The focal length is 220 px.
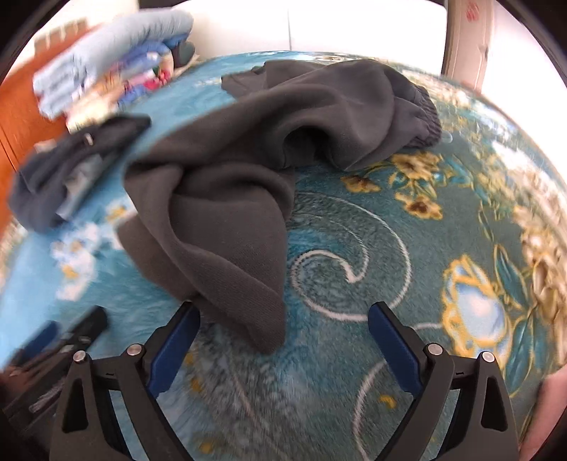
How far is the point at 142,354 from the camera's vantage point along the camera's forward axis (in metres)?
0.06

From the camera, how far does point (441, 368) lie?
0.05m

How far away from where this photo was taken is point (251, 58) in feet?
1.30

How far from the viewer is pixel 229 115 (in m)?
0.10

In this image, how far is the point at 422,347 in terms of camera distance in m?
0.07

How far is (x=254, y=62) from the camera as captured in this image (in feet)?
1.17

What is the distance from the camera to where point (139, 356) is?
2.33 inches

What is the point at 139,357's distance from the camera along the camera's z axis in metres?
0.06

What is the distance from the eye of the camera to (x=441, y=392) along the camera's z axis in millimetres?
42
